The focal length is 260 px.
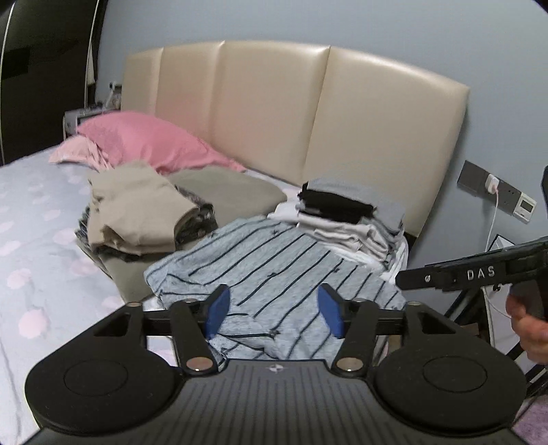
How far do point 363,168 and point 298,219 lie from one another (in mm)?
401

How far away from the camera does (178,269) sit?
12.49 inches

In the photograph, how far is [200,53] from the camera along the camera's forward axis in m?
0.997

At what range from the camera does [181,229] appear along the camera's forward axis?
0.474 metres

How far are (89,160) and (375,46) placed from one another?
1199 mm

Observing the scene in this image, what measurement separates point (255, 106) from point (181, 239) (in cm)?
72.1

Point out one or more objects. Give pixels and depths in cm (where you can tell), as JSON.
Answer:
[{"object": "wall socket", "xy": [506, 194]}, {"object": "polka-dot bed", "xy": [31, 240]}, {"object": "folded grey striped knit shirt", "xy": [271, 260], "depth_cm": 36.7}, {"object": "cream padded headboard", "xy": [308, 120], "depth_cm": 87.1}]

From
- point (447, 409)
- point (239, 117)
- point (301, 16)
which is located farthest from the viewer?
point (239, 117)

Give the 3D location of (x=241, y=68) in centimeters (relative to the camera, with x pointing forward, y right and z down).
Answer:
(92.1, -14.5, -67.5)

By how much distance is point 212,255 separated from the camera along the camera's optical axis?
349mm

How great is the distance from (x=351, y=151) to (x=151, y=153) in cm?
66.6

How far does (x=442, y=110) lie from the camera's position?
59.8cm

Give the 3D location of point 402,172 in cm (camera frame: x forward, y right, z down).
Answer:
(76.3, 42.0, -18.7)

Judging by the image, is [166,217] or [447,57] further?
[447,57]

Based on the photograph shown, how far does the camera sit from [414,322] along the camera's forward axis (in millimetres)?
76

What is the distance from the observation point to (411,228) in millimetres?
818

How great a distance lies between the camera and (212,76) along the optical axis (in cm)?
101.5

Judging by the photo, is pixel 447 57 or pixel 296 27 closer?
pixel 447 57
